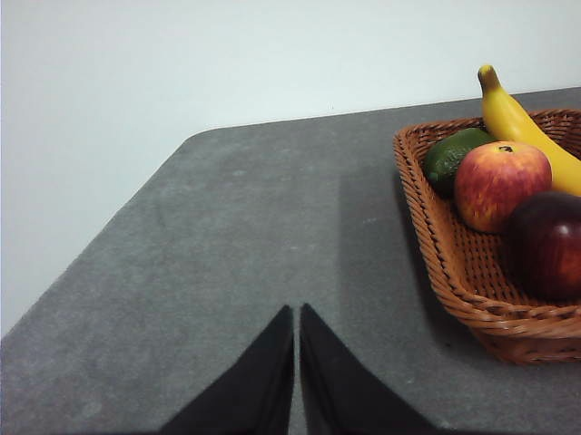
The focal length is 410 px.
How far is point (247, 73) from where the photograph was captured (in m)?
0.702

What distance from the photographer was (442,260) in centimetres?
24.6

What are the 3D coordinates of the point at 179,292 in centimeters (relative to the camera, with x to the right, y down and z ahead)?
(-10.0, 6.3, 35.0)

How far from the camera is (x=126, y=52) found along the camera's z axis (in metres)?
0.701

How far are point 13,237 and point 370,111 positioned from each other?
30.01 inches

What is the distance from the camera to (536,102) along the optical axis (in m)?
0.627

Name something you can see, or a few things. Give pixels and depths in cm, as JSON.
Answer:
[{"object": "dark maroon plum", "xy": [546, 246], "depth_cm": 24.8}, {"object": "red-orange fruit", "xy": [499, 184], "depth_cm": 30.7}, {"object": "green fruit", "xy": [456, 157], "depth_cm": 37.0}, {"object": "wicker basket", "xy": [445, 263], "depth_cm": 23.9}]

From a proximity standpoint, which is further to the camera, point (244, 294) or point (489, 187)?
point (244, 294)

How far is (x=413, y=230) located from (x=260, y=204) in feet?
0.581

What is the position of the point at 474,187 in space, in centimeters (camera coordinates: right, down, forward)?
(13.6, -2.4, 31.9)

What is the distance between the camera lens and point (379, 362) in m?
0.260

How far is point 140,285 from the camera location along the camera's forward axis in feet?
1.201

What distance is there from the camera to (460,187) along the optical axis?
334 mm

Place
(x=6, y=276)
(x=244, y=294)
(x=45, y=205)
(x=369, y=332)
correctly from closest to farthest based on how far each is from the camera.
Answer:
(x=369, y=332)
(x=244, y=294)
(x=45, y=205)
(x=6, y=276)

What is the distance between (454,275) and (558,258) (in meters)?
0.069

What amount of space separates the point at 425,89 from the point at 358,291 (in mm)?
492

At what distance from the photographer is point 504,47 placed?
2.136 feet

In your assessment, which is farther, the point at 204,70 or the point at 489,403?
the point at 204,70
